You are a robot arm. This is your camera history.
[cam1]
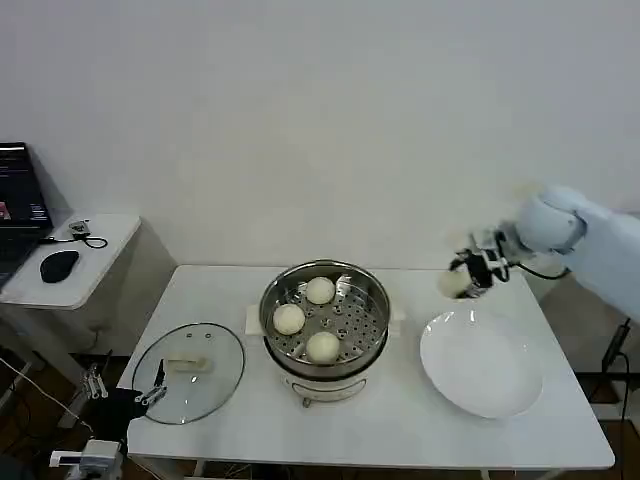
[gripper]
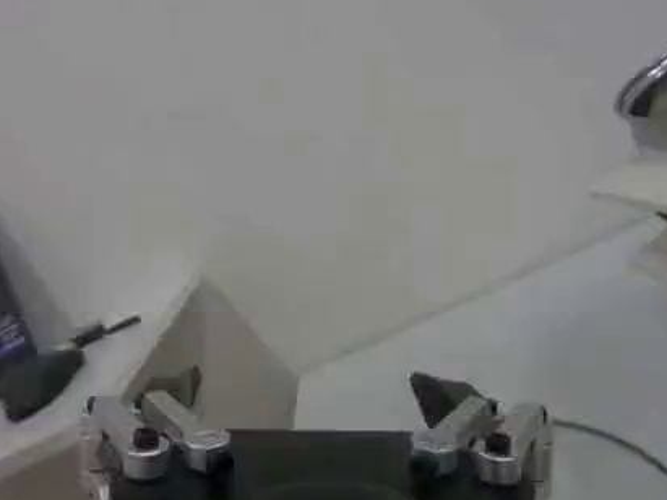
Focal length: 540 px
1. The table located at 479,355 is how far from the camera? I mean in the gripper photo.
59.4 centimetres
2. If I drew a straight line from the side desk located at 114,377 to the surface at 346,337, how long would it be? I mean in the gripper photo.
34.0 centimetres
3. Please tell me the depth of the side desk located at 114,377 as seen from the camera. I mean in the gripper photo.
46.9 centimetres
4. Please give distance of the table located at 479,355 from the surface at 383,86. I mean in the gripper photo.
32.2 centimetres
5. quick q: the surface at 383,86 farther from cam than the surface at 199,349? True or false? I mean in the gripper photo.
false
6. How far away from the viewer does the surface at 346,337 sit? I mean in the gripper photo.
73.2 centimetres
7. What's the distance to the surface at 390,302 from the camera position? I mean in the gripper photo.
71.6 centimetres
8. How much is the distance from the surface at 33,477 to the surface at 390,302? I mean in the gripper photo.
61.6 centimetres
